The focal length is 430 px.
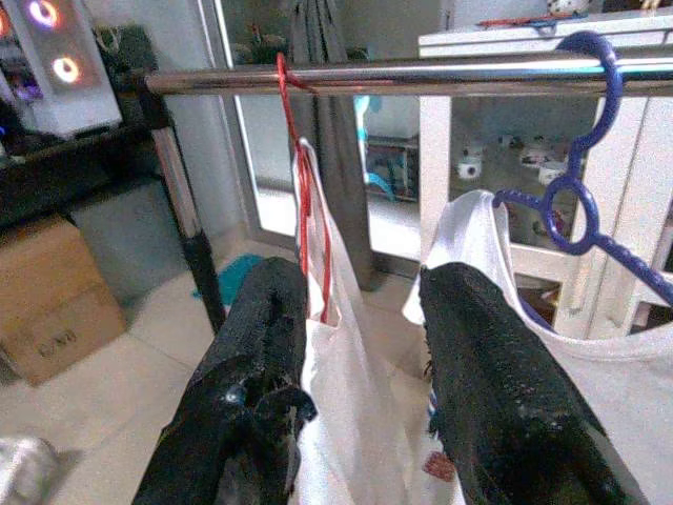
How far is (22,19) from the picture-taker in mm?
1037

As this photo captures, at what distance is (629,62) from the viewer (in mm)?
192

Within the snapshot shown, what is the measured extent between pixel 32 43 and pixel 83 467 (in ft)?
3.486

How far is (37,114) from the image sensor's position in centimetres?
118.9

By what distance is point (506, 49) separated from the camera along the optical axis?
2.277 ft

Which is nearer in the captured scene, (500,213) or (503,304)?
(503,304)

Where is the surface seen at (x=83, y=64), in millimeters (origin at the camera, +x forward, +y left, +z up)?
(1171, 704, 510)

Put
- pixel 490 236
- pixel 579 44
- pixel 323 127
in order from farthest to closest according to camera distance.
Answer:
pixel 323 127 > pixel 490 236 > pixel 579 44

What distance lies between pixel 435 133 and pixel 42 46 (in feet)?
3.357

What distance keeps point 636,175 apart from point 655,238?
115 mm

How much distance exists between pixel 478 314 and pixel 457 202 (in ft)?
1.020

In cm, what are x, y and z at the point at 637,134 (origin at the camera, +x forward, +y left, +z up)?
(64.0, -45.6, 17.3)

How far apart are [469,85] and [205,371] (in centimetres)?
22.8

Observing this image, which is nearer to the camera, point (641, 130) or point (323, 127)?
point (641, 130)

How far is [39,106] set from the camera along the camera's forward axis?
116.0cm

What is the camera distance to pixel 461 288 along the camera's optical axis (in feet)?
0.278

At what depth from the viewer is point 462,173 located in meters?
0.886

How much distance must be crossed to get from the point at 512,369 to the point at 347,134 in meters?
1.232

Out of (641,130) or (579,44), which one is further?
(641,130)

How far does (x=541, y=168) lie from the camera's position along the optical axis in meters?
0.811

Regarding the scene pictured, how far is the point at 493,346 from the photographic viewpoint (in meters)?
0.068

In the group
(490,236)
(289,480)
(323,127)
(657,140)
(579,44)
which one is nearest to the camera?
(289,480)

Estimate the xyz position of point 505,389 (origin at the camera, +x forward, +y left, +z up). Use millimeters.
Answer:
(62, -25, -21)
